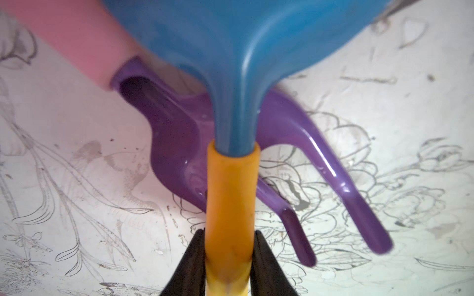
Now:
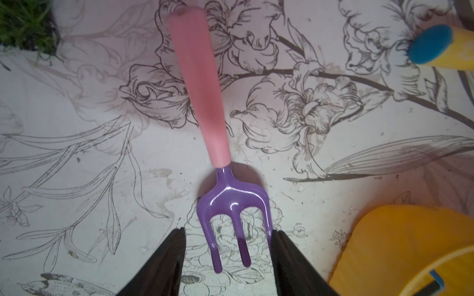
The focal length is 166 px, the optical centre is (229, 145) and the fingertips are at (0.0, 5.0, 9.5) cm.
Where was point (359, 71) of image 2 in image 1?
out of view
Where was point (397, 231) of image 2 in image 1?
out of view
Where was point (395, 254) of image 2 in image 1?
out of view
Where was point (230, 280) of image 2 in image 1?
[303, 269]
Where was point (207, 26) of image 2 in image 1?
out of view
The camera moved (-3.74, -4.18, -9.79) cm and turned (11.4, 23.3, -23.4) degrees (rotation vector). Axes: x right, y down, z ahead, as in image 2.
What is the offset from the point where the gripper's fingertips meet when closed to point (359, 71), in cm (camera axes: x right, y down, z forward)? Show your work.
Same point in image 1: out of view, so can't triangulate
Depth by eye ~ 14.1 cm
Right of the camera ~ 11.1 cm
Down from the camera ~ -5.9 cm
From the fingertips = (right, down, depth) - fingertips = (11.1, -5.9, 14.1) - (0.0, 5.0, 9.5) = (11.1, -10.9, 4.6) cm
Would closing now pinch that exact spot? no
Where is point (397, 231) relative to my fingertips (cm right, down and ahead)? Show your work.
Same point in image 1: out of view, so can't triangulate
Depth by eye ~ 15.4 cm
Right of the camera ~ 15.7 cm
Down from the camera ~ 7.4 cm
From the fingertips = (right, down, depth) - fingertips = (15.7, 7.4, 15.4) - (0.0, 5.0, 9.5) = (15.7, 2.4, 5.9) cm
Would closing now pinch that exact spot? no
